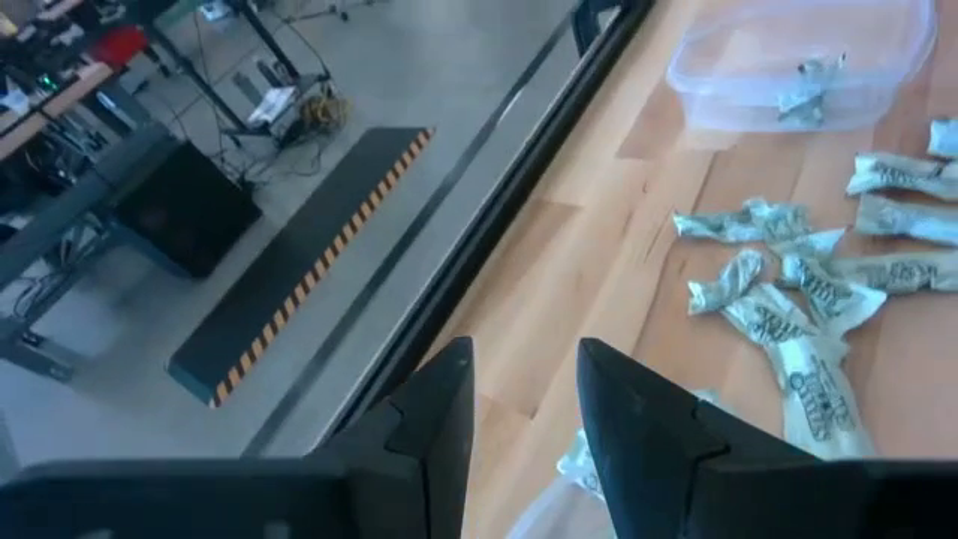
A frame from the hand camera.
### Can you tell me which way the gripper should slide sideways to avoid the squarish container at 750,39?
left

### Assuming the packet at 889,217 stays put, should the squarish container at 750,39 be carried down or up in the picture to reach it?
down

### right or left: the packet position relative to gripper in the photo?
right

